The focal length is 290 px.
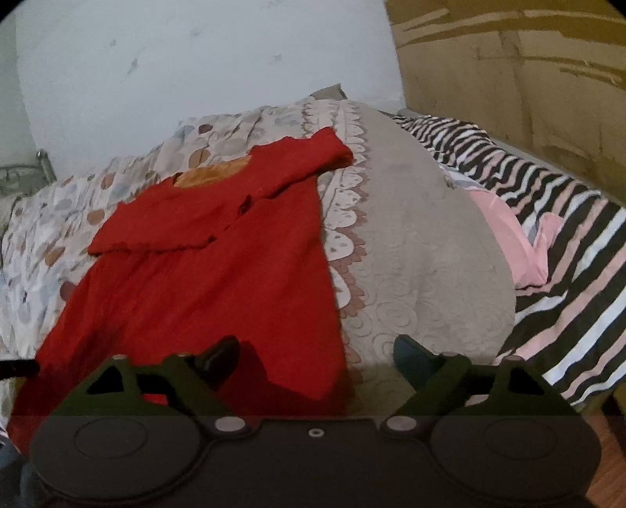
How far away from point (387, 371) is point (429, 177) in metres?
0.309

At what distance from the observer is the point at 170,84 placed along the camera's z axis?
1209 mm

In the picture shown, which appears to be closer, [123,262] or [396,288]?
[396,288]

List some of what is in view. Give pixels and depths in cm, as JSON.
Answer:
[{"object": "wooden panel", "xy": [527, 78], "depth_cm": 46.1}, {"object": "pink cloth", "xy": [504, 231], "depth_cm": 25.1}]

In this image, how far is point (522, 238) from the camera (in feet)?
0.808

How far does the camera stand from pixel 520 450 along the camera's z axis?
39mm

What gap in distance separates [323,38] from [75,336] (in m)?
1.585

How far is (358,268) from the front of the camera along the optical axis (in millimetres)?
212

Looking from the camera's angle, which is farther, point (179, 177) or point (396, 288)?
point (179, 177)

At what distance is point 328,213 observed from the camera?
299 mm

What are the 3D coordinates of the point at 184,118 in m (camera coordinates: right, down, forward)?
(-0.721, -0.831, 1.340)

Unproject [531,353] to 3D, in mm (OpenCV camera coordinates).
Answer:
(159, 61, 166)

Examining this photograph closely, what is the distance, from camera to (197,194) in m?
0.451

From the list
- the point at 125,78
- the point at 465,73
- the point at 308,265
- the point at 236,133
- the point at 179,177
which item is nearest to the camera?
the point at 308,265

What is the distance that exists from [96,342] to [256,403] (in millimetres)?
213

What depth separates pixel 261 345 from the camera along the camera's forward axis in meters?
0.161

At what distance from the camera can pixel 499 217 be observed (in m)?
0.276

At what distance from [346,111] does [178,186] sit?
0.437 m
